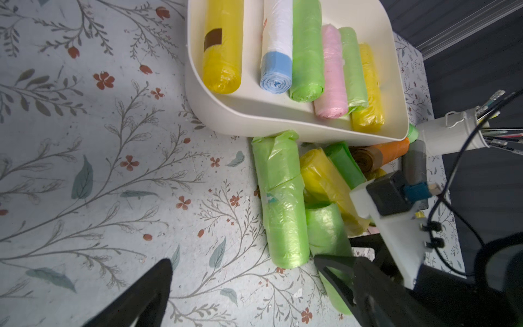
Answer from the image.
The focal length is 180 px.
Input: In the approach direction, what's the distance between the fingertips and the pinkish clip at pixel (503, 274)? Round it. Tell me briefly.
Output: This image doesn't seem to have a pinkish clip in it.
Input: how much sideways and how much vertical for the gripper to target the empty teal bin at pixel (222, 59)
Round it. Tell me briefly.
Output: I don't see any empty teal bin in this image.
